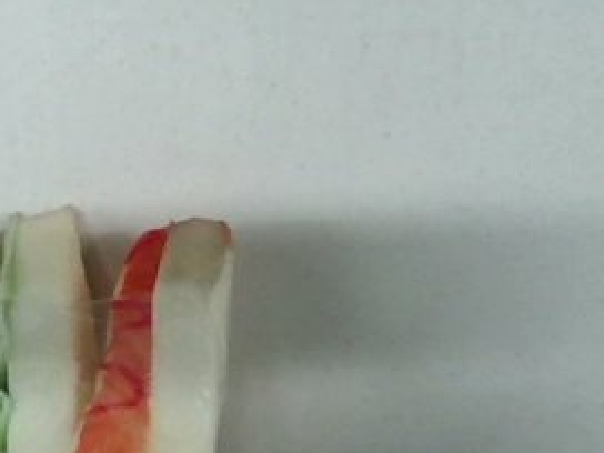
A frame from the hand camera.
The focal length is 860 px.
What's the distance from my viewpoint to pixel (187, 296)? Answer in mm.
141 mm.
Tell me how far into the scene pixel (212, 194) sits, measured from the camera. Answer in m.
0.171 m.
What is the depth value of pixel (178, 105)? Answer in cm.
16.8 cm.
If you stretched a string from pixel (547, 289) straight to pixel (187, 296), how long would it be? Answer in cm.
8.4 cm.
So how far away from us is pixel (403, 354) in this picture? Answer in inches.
7.2 in.
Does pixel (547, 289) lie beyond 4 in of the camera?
Yes.
